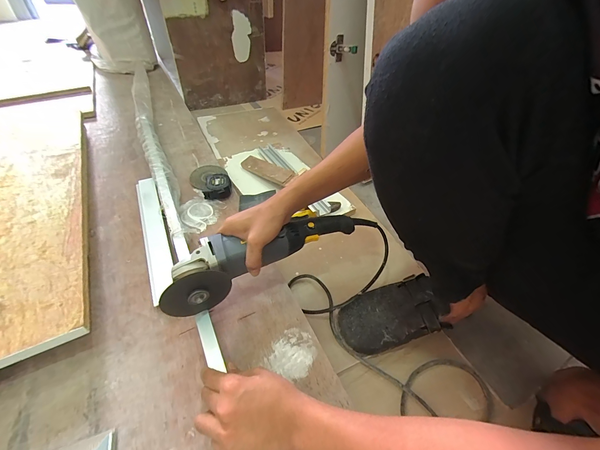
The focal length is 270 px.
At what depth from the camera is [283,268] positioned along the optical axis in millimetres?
599

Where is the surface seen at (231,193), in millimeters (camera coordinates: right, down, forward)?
(-176, -80, 699)

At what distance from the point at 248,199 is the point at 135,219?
266 millimetres

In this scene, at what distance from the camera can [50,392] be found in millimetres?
384

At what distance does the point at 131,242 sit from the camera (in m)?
0.588

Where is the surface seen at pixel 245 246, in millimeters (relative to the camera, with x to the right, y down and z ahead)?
(-86, 34, 435)

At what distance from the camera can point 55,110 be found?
1.071 m

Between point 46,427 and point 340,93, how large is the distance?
2.931ft

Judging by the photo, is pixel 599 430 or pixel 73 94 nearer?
pixel 599 430

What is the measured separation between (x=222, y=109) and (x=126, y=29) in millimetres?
575

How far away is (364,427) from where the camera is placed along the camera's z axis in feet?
0.880

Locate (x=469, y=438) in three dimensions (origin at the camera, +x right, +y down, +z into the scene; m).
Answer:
(0.137, 0.173, 0.221)

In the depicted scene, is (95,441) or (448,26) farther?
(95,441)

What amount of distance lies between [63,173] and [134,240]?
0.858 feet

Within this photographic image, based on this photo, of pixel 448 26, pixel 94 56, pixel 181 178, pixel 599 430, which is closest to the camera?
pixel 448 26

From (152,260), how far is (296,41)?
873 mm

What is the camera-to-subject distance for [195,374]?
40.7 centimetres

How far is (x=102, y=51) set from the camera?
1.286 meters

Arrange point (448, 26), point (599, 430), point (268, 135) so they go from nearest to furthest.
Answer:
point (448, 26) < point (599, 430) < point (268, 135)

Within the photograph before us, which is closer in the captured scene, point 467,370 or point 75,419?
point 75,419

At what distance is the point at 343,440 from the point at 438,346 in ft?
1.047

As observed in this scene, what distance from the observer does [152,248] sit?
21.44 inches

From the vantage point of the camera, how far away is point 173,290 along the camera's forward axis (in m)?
0.366
